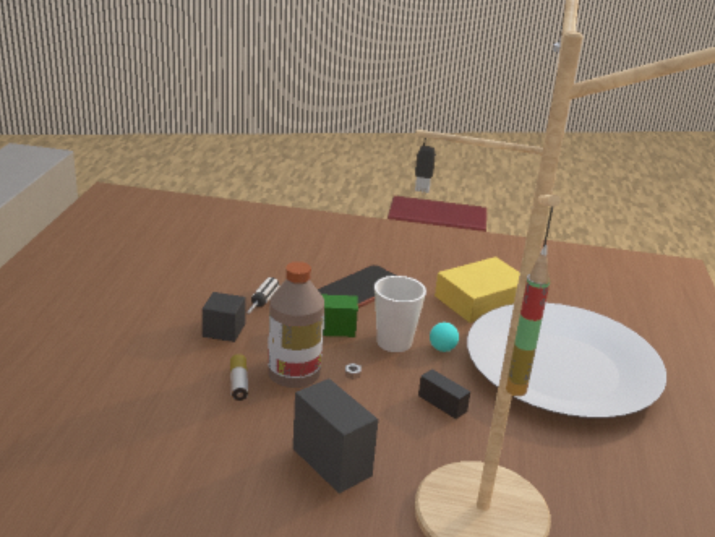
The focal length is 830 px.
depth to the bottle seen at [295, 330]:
1001 mm.
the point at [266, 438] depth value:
956 mm.
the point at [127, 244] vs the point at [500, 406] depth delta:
547 mm.
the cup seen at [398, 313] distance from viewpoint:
1089 mm.
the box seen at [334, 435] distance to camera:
862 mm.
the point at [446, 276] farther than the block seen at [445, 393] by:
227 mm.
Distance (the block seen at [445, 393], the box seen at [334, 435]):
197 mm.
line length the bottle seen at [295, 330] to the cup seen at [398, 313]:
155 mm.
